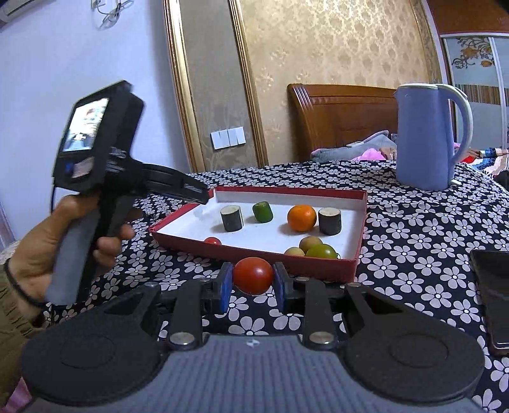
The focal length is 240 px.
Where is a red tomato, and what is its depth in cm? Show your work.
Pixel: (253, 274)
Edges: (241, 290), (264, 260)
Size in pixels = √((264 - 241)² + (290 - 260)²) = 38 px
Actual size ≈ 2.2 cm
Depth = focal length · actual size / size in pixels = 240 · 2.2 / 38 = 13.9 cm
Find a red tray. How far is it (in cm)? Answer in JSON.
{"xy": [184, 230], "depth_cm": 42.2}
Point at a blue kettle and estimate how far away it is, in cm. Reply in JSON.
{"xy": [426, 159], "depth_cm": 39.3}
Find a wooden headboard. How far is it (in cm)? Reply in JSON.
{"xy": [331, 115], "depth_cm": 129.2}
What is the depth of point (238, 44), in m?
1.030
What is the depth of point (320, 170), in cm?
63.0
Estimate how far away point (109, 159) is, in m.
0.142
